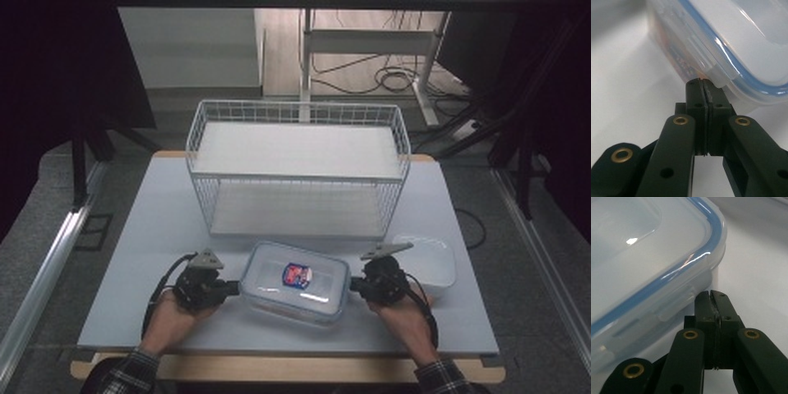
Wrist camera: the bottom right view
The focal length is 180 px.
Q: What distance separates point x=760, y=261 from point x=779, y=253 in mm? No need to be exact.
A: 17 mm
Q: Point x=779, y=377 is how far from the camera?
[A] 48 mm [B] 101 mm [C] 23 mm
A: [A] 48 mm
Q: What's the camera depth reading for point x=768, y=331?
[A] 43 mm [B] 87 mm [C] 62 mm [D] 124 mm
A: [D] 124 mm
